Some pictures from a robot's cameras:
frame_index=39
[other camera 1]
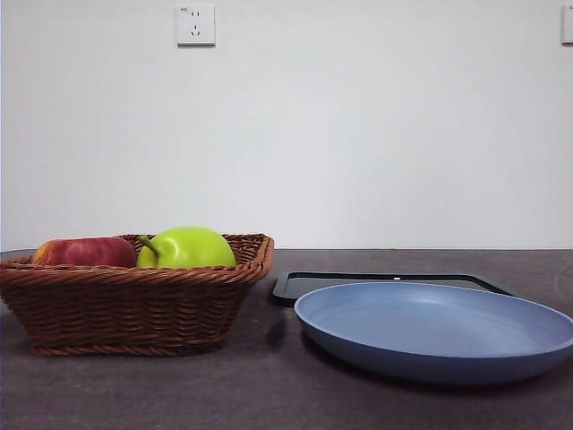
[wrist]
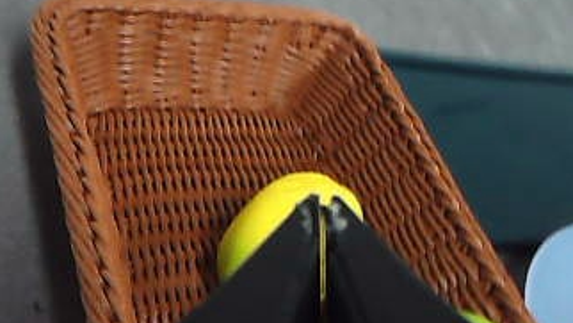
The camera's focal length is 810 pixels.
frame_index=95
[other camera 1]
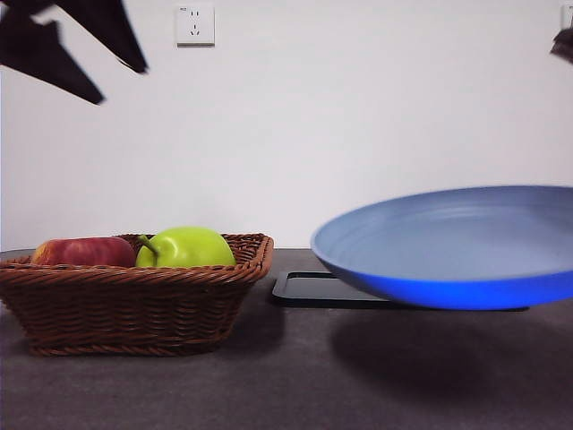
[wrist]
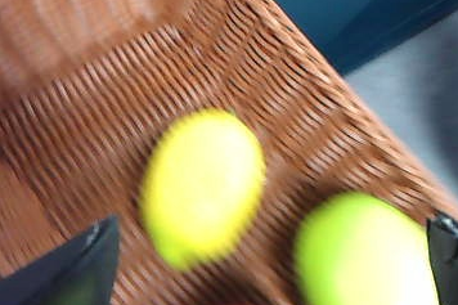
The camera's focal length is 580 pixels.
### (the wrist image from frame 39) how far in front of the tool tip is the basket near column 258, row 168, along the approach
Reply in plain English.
It's 27.2 cm.

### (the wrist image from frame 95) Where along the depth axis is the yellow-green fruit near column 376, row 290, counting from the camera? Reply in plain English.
Somewhere near 26.2 cm.

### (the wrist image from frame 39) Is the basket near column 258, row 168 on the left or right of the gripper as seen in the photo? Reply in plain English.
Pretty sure it's left.

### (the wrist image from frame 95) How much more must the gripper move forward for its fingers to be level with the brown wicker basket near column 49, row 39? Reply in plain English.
Approx. 21.8 cm.

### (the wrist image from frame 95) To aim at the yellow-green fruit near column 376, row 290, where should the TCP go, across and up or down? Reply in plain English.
Move 4.5 cm to the right and 9.3 cm down.

